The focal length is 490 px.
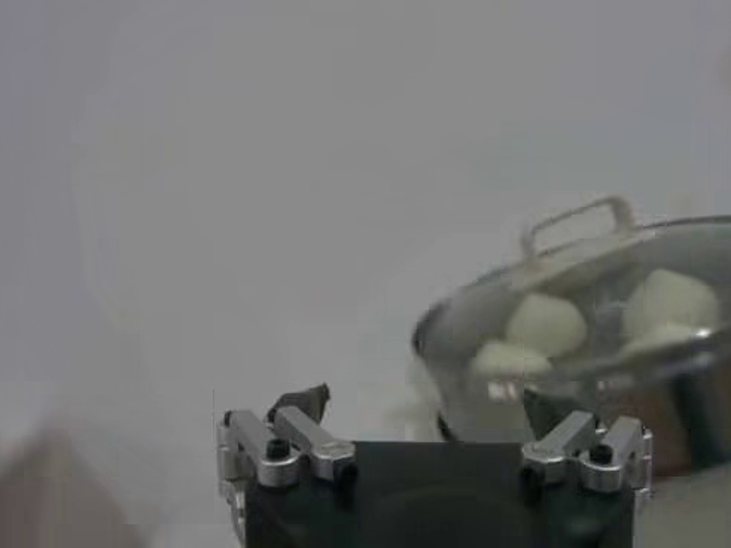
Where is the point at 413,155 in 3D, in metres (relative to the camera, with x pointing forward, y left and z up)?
(0.686, -0.068, 0.166)

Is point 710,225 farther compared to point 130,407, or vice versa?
point 130,407

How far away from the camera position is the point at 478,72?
67.6 centimetres

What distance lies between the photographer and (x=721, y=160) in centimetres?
70.1

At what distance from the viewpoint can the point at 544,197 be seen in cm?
70.0

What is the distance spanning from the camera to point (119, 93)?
65.9cm

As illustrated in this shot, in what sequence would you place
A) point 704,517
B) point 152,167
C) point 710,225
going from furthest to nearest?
point 152,167
point 710,225
point 704,517

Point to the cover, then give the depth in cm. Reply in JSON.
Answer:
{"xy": [629, 282], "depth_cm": 44.9}

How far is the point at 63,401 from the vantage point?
0.701 metres

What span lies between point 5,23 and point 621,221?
2.843ft

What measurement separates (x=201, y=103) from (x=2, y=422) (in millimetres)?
487

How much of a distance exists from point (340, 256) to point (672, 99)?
0.542 metres

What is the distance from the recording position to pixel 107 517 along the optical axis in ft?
2.374

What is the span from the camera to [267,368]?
708mm

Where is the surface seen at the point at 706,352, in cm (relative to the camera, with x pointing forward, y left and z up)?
(25.1, -18.7, -4.3)

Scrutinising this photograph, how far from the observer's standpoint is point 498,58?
675mm

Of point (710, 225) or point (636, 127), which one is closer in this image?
point (710, 225)

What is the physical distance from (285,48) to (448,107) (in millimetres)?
234

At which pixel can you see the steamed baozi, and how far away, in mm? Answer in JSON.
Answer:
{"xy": [547, 322], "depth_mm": 441}
